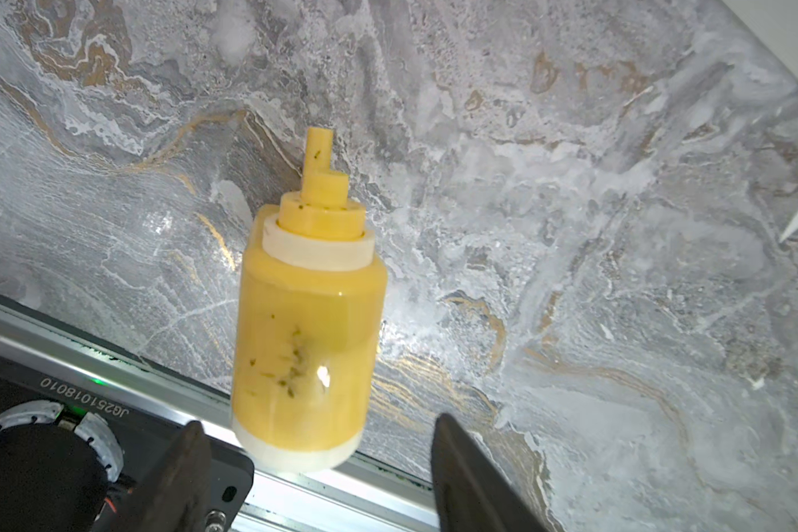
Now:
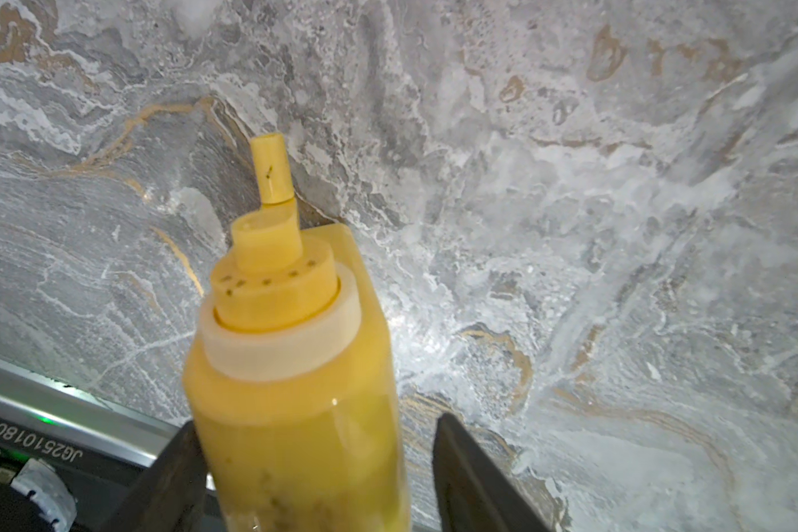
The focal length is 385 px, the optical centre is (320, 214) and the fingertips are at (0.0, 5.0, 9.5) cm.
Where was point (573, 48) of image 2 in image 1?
[518, 69]
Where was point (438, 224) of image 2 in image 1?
[422, 207]
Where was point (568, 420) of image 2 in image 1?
[539, 377]
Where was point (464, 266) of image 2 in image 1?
[444, 242]
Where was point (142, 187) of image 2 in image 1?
[189, 180]
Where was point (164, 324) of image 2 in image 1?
[202, 294]
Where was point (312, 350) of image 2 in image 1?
[344, 260]
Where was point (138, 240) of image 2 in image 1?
[184, 223]
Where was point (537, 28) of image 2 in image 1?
[489, 55]
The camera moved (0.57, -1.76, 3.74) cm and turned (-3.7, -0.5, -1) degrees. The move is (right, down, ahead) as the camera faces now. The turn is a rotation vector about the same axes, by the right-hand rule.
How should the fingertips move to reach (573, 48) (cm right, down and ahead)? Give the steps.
Match in image 1: (518, 69)
Lens distortion: small
With the camera's turn undone = (518, 69) rotated by (3.7, 0.5, 1) degrees = (530, 43)
Disparity in x = 530 − 573 = -43 px
Pixels from centre = 530 − 320 = 210 px
Depth = (focal length × move right − pixels from centre × move ahead) ÷ disparity = (385 × 0.57 − 210 × 3.74) ÷ (-43) = (219.45 − 785.4) ÷ (-43) = -565.95 ÷ (-43) = 13.2 cm
Right of the camera ≈ 8.7 cm
Down from the camera ≈ -5.4 cm
Offset = (right, down, depth) − fingertips = (8.7, -5.4, 13.2) − (0.0, 5.0, 9.5) = (8.7, -10.4, 3.7) cm
Would the fingertips close on that exact spot? no
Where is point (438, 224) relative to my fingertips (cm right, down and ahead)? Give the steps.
Match in image 1: (422, 207)
Lens distortion: small
With the camera's turn undone = (422, 207) rotated by (3.7, 0.5, 1) degrees = (426, 184)
Disparity in y = 184 − 224 = -40 px
Pixels from centre = 184 − 214 = -30 px
Depth = (focal length × move down − pixels from centre × move ahead) ÷ disparity = (385 × (-1.76) − (-30) × 3.74) ÷ (-40) = (-677.6 − (-112.2)) ÷ (-40) = -565.4 ÷ (-40) = 14.1 cm
Right of the camera = (x − centre x) × depth ÷ focal length = (438 − 320) × 14.1 ÷ 385 = 4.3 cm
Down from the camera = (y − centre y) × depth ÷ focal length = (224 − 214) × 14.1 ÷ 385 = 0.4 cm
Offset = (right, down, depth) − fingertips = (4.3, 0.4, 14.1) − (0.0, 5.0, 9.5) = (4.3, -4.6, 4.6) cm
Would the fingertips close on that exact spot? no
